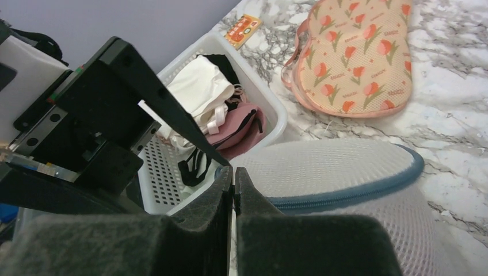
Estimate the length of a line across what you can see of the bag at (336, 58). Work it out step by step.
True span ≈ 21.6 cm
Edge pixels: (290, 58), (410, 58)
Apparent span = 410 - 290 = 120 px
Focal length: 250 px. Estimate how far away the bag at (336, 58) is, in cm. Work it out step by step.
Depth = focal length × true span / apparent span = 250 × 21.6 / 120 = 45.0 cm
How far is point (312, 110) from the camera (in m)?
0.417
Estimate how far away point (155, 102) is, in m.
0.182
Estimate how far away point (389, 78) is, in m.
0.371
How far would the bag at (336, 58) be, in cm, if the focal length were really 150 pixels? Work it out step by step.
Depth = focal length × true span / apparent span = 150 × 21.6 / 120 = 27.0 cm
